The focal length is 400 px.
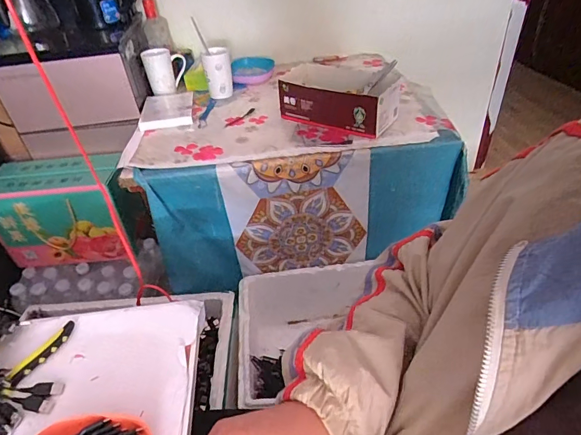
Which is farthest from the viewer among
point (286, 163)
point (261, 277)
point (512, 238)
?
point (261, 277)

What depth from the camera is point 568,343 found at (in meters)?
0.195

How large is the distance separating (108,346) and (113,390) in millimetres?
64

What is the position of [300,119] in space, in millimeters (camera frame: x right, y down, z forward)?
(23, -226, 918)

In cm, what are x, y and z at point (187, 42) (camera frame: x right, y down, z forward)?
(-30.3, -51.3, 116.3)

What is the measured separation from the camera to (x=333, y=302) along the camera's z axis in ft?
3.442

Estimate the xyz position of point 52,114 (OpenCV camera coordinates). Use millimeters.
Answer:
(-573, -247, 955)

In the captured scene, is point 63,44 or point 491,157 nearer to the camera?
point 63,44

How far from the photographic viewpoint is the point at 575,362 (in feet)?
0.638

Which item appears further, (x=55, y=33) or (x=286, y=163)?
(x=55, y=33)

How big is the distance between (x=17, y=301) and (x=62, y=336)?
1.959 ft

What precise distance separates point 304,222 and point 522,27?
3.810 feet

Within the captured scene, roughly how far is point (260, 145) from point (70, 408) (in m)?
0.577

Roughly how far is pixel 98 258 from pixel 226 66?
607mm

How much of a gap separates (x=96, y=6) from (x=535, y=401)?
3.781 feet

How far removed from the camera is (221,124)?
3.141ft

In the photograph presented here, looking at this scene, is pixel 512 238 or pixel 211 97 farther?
pixel 211 97

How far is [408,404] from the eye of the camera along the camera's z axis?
0.305 metres

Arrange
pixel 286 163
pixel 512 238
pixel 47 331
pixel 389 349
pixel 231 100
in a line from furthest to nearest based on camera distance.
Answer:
pixel 231 100 → pixel 286 163 → pixel 47 331 → pixel 389 349 → pixel 512 238

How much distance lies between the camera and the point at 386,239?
0.976 metres

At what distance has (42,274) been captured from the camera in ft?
3.460

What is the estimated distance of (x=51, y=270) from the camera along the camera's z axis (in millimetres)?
1059

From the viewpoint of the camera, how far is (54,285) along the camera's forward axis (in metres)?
1.016
